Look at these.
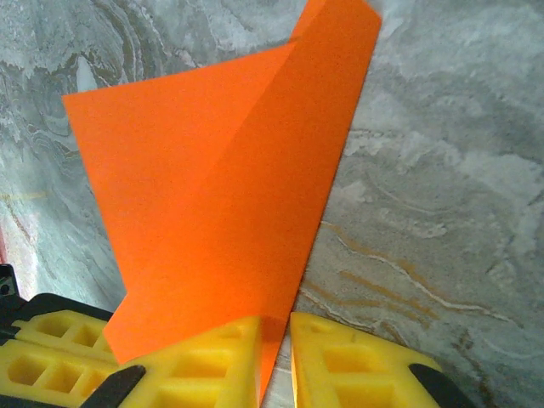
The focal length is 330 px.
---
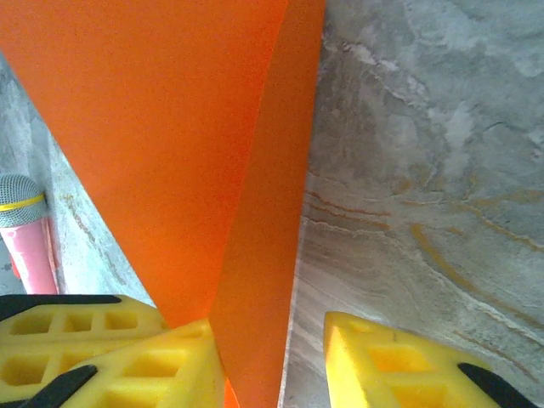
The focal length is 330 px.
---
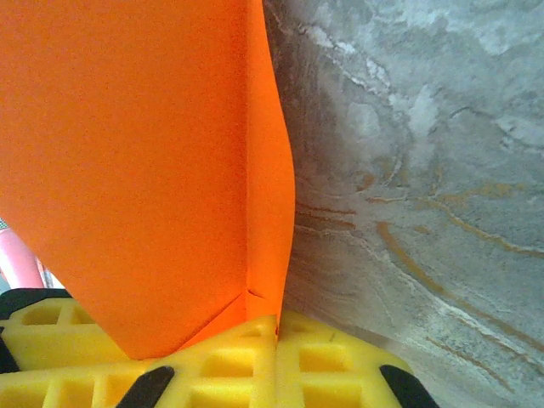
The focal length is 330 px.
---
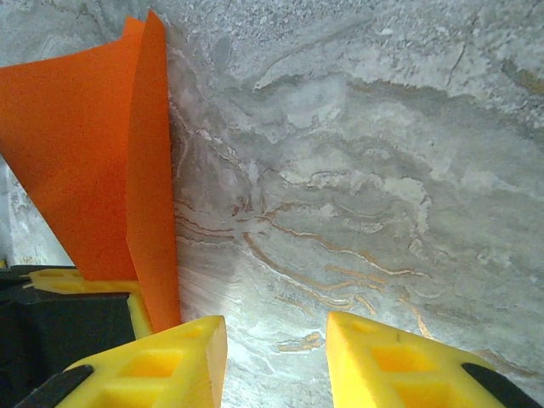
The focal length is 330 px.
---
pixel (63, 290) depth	135 mm
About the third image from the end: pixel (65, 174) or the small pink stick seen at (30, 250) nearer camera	Pixel (65, 174)
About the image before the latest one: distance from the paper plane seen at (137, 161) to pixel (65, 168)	14 mm
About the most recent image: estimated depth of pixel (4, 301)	120 mm
